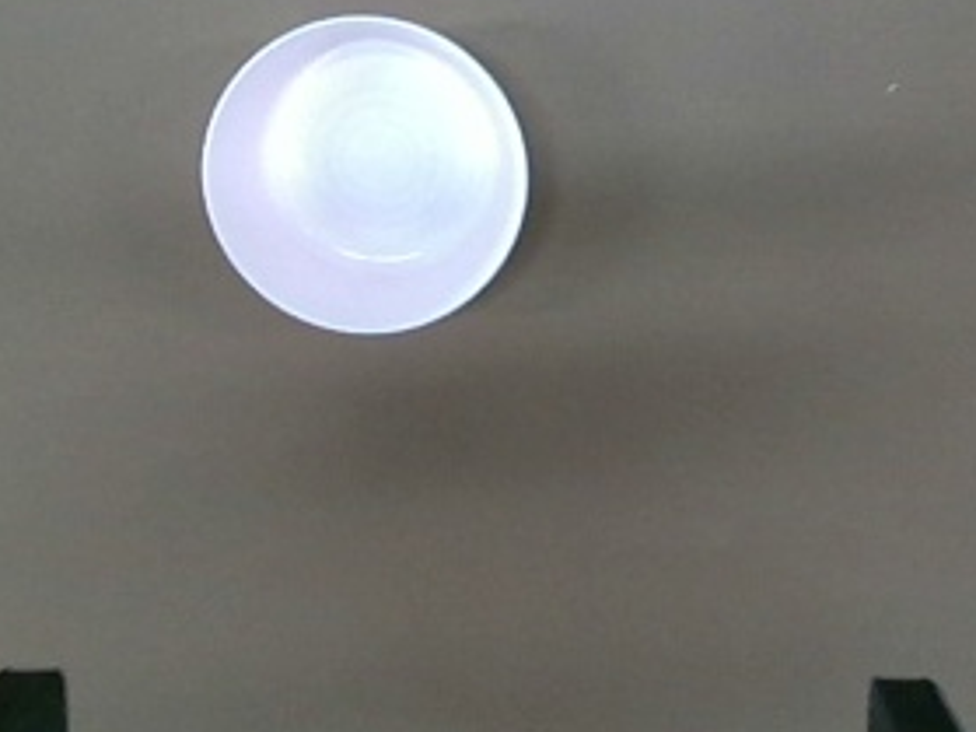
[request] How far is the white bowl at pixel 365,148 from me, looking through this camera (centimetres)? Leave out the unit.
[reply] 54.0
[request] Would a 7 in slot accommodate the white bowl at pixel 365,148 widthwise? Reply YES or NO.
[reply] YES
